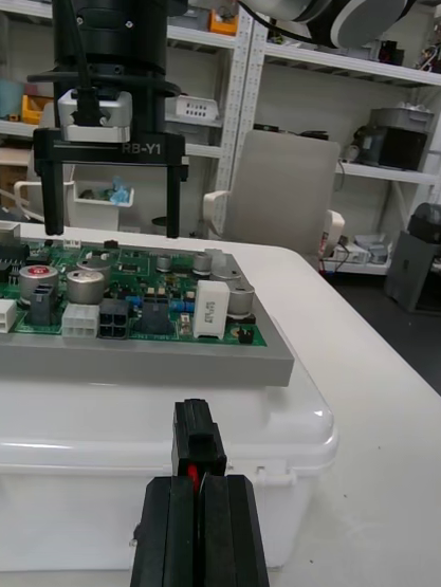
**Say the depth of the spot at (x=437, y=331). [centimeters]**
244.1

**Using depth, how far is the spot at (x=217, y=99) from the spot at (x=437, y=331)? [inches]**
74.1

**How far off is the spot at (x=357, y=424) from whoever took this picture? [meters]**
0.395

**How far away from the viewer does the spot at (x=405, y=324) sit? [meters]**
2.479

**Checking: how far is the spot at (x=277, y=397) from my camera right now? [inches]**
8.1

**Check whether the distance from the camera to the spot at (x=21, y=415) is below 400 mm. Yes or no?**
Yes.

